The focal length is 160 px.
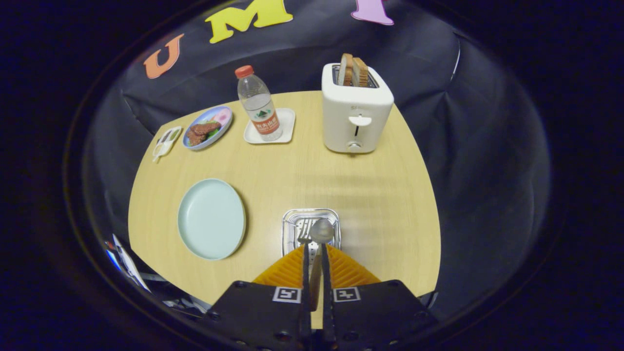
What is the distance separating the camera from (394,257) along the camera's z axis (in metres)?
0.242

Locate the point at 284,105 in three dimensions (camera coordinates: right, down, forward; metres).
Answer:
(-0.104, -0.278, 0.455)

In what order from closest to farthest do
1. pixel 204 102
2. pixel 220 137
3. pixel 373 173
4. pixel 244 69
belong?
pixel 244 69, pixel 373 173, pixel 220 137, pixel 204 102

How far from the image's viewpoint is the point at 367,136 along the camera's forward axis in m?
0.277

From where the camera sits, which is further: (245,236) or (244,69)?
(245,236)

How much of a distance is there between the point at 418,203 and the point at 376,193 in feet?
0.341

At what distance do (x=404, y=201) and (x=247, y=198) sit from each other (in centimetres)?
33.7

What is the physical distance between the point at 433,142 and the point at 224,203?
888 mm

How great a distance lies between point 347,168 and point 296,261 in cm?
26.7

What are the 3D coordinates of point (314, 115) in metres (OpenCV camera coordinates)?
(-0.006, -0.211, 0.419)

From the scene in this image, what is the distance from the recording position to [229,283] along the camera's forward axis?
21.8 centimetres

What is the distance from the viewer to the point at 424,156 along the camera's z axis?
0.693 meters

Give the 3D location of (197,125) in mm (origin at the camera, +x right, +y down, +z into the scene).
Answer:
(-419, -216, 398)

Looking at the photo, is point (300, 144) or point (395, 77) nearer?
point (300, 144)

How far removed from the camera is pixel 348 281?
7.7cm

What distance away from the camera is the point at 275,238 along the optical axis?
27.4cm

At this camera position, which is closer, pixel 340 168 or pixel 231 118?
pixel 340 168

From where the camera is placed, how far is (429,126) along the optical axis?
598mm

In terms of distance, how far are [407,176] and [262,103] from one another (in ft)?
1.179

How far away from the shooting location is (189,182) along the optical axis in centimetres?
33.6

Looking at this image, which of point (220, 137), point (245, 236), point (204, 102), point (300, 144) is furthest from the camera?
point (204, 102)

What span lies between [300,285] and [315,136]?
0.368 m

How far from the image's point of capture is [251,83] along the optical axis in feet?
0.693
